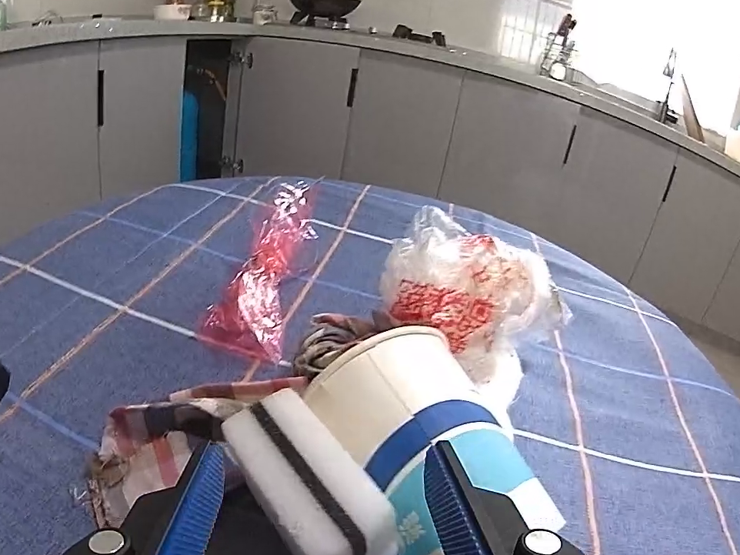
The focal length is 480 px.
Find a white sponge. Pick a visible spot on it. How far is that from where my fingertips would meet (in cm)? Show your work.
Where the fingertips would meet: at (326, 465), depth ≈ 12.9 cm
White sponge: at (331, 514), depth ≈ 12.0 cm
Ahead = object depth - fingertip depth = 12.0 - 12.9 = -0.9 cm
Right of the fingertips ≈ 0.1 cm
Down from the fingertips ≈ 1.1 cm
Total distance = √(ahead² + right² + down²) = √((-0.9)² + 0.1² + 1.1²) = 1.4 cm
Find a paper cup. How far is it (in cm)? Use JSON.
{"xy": [396, 396], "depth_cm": 15.1}
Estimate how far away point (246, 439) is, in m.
0.140
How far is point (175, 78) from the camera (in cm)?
127.2
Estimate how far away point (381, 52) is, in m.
1.494
